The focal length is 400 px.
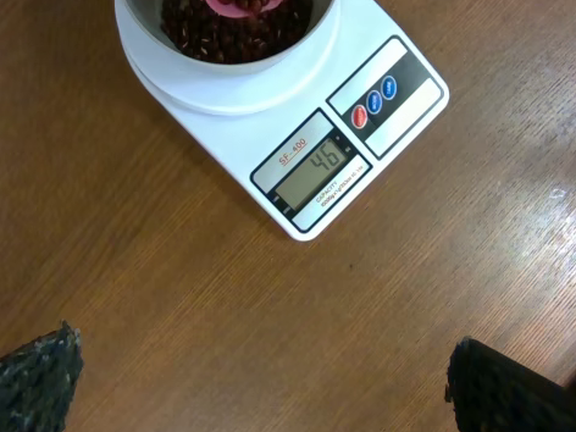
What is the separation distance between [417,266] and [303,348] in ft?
0.341

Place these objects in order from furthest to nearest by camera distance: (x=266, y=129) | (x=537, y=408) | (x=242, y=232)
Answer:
(x=242, y=232)
(x=266, y=129)
(x=537, y=408)

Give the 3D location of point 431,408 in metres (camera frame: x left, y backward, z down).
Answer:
(-0.106, -0.296, 0.143)

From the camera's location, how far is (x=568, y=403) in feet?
0.218

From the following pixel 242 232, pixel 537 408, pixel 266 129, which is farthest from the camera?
pixel 242 232

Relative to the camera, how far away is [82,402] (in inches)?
10.93

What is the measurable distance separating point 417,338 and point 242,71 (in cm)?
22.3

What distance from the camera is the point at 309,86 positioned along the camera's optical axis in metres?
0.268

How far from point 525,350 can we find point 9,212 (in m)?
0.394

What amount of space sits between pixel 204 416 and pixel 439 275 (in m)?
0.201

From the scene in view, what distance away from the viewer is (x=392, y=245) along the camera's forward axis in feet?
0.970

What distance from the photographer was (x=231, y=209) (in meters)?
0.288

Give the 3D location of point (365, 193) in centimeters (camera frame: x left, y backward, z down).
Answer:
(-5.7, -29.5, -1.7)

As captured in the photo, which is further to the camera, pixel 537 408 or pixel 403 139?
pixel 403 139

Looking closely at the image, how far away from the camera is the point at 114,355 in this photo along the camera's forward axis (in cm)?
28.0

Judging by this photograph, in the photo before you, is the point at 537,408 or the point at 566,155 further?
the point at 566,155

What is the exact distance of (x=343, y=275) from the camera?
0.293 m

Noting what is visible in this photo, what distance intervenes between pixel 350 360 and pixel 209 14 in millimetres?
253

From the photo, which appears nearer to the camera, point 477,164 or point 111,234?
point 111,234

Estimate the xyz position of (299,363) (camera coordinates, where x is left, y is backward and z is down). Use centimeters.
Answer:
(-0.8, -28.9, 10.7)

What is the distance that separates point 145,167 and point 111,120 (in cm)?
4.3

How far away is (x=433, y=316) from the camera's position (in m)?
0.297

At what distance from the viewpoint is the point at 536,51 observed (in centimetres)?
30.6
